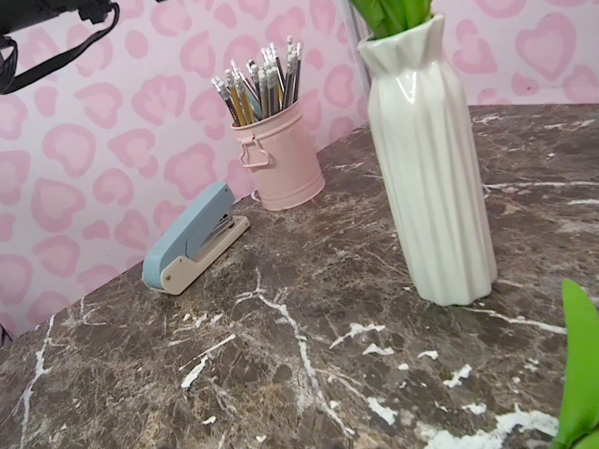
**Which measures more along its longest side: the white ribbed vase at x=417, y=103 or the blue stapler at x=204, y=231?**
the white ribbed vase

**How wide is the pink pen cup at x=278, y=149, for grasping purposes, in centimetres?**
approximately 8.9 centimeters

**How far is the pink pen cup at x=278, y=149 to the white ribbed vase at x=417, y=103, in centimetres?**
approximately 28.7 centimeters

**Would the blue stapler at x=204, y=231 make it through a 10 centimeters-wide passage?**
yes

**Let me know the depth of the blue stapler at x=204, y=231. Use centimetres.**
approximately 51.9 centimeters

